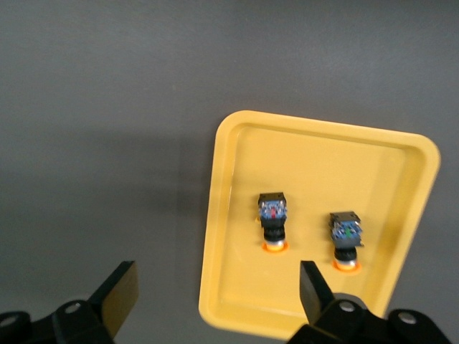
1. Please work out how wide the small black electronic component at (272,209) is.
Around 3.1 cm across.
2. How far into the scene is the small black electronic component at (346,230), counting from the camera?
Around 35.6 cm.
